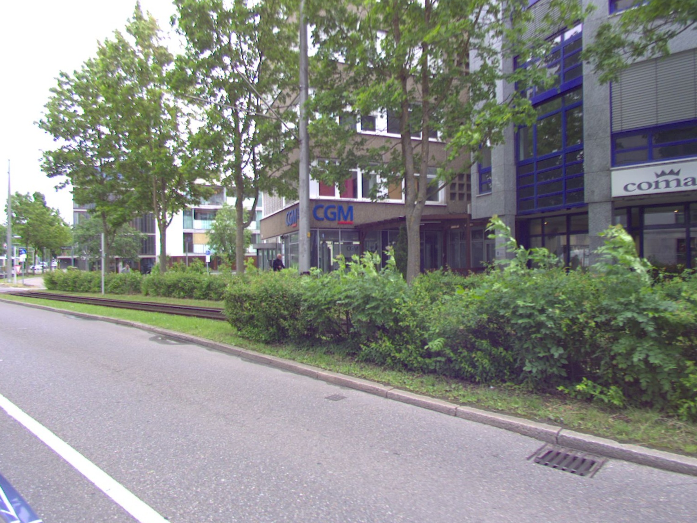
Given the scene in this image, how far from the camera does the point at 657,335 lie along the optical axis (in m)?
4.18

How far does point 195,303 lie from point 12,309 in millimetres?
7099

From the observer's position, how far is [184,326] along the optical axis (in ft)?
36.7

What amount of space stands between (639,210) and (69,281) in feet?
96.0

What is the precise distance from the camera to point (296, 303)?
7.45m

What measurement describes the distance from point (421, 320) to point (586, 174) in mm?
10611

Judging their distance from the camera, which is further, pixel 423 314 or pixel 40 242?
pixel 40 242

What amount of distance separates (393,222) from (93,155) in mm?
18590

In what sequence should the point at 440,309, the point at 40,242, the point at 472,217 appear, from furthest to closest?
the point at 40,242 → the point at 472,217 → the point at 440,309

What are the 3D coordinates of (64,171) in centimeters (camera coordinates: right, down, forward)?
(-1545, -474, 2516)

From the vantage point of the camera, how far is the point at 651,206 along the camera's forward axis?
14377 mm

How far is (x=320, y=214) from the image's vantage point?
21.7 meters

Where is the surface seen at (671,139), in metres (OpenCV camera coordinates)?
(8.73, -3.20, 12.12)

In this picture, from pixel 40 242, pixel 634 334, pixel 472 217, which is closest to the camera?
pixel 634 334

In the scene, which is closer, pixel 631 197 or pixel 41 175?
pixel 631 197

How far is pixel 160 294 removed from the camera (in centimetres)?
2036

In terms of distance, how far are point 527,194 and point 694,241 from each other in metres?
5.14

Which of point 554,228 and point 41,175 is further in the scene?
point 41,175

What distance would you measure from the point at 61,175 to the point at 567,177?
2580 centimetres

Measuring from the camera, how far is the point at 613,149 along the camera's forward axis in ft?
42.6

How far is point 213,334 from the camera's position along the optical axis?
9.80 meters

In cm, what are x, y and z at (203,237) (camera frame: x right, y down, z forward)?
(-1662, -263, 5268)

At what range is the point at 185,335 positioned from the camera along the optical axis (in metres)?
9.96
